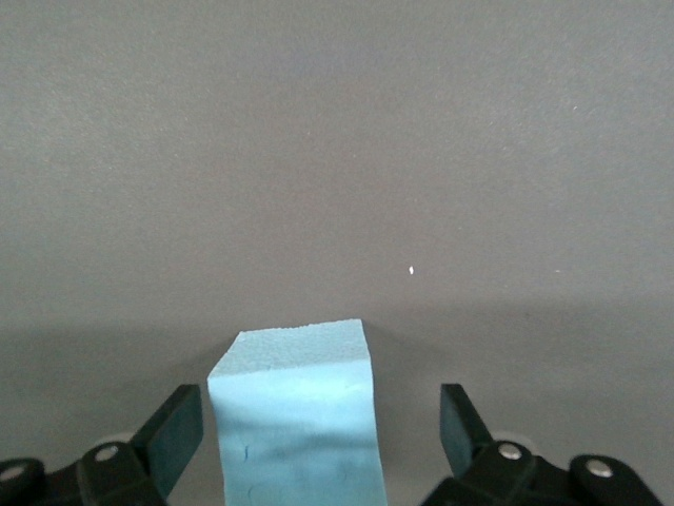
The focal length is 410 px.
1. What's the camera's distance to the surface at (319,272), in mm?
around 202 mm
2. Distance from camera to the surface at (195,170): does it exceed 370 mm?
no
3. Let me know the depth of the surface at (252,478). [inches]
around 5.5 in
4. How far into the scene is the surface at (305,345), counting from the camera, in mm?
around 170 mm
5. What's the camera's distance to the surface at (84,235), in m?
around 0.194 m
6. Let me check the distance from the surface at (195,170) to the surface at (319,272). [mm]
around 77 mm
